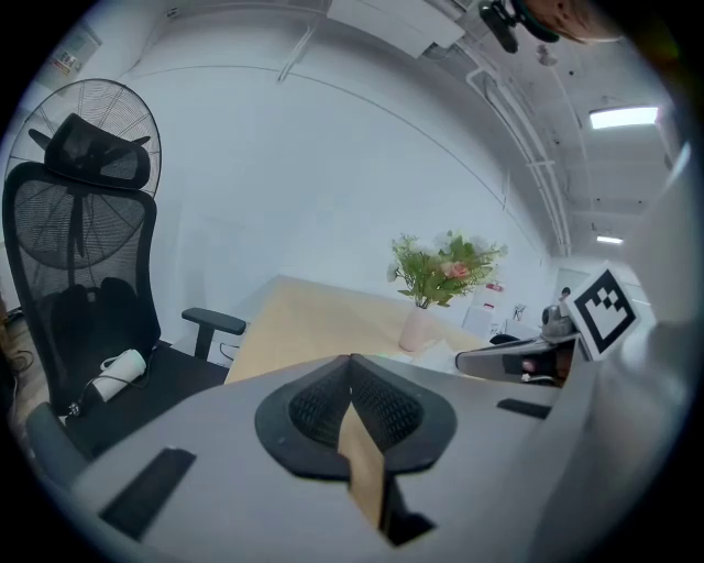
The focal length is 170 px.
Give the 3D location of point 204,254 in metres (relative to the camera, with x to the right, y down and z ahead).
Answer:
(-0.828, -0.132, 0.754)

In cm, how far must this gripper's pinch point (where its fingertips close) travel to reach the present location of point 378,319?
53.4

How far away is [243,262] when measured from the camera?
836 millimetres

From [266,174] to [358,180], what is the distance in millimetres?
538

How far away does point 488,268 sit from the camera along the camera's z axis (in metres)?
0.315

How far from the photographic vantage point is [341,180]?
35.90 inches

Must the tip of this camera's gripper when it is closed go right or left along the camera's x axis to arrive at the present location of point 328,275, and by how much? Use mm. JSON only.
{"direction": "left", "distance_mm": 144}

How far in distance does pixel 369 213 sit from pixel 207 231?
0.963m

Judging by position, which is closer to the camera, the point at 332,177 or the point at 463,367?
the point at 463,367

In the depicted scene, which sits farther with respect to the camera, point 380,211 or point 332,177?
point 380,211

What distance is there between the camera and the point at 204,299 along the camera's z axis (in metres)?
0.796

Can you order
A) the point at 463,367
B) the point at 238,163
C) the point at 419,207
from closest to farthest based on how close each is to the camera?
the point at 463,367, the point at 238,163, the point at 419,207

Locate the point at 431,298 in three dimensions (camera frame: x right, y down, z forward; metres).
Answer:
(0.208, 0.053, 0.400)

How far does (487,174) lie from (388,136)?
1.322 m

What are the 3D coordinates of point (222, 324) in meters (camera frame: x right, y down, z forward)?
(-0.421, 0.156, 0.457)

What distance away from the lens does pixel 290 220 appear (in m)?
0.873

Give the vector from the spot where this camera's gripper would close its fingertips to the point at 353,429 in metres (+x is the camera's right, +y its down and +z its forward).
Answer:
(-0.004, 0.134, 0.053)

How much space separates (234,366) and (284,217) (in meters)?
0.832

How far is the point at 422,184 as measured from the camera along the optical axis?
1089 mm

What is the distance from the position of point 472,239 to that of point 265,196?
958mm

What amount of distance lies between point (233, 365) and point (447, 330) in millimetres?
805

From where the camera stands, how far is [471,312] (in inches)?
59.58

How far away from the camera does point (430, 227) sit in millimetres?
1173

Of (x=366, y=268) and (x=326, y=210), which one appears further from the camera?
(x=366, y=268)

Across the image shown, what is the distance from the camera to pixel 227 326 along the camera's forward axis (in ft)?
1.514

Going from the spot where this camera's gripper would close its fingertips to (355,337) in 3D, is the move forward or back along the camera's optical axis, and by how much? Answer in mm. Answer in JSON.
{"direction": "forward", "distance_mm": 317}

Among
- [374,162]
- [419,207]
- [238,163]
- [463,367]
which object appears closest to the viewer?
[463,367]
